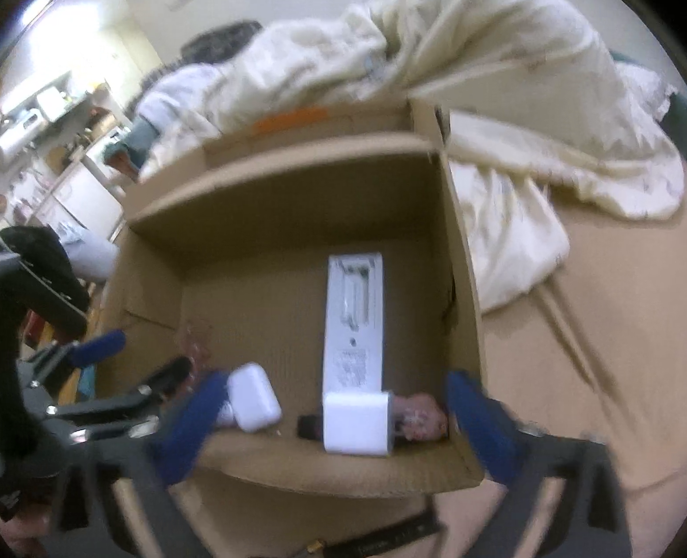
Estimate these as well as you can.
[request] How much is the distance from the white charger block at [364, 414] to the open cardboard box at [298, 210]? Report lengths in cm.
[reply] 15.4 centimeters.
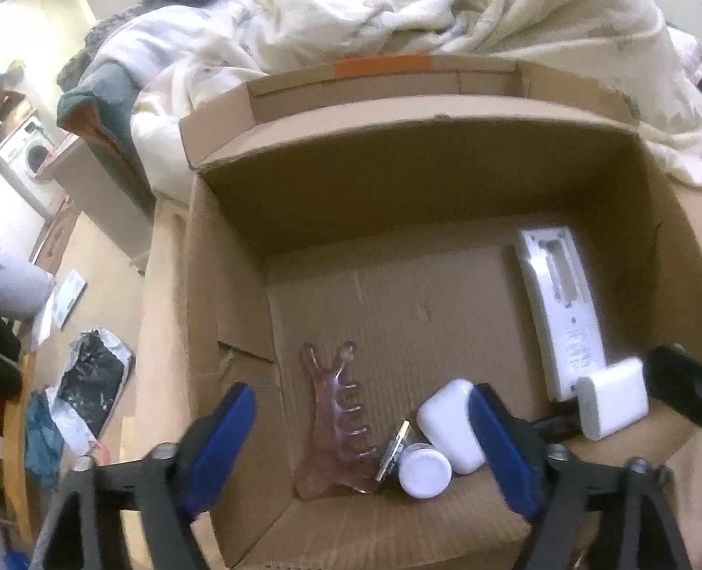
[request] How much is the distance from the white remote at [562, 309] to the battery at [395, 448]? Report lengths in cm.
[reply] 14.0 centimeters.
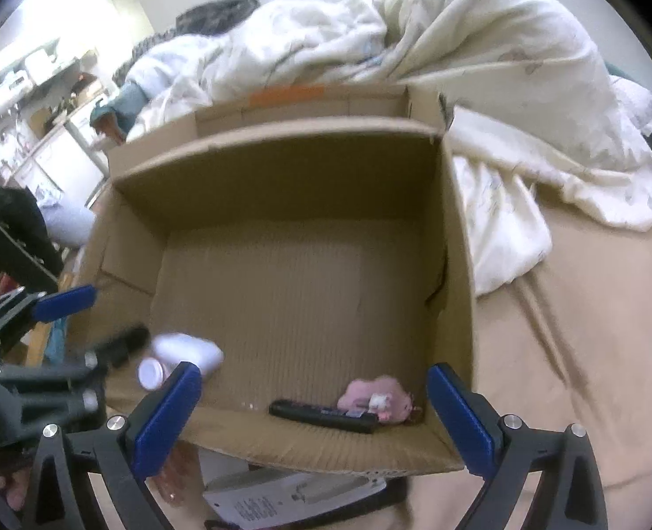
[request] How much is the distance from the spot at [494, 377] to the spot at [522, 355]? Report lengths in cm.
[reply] 3.4 centimeters.
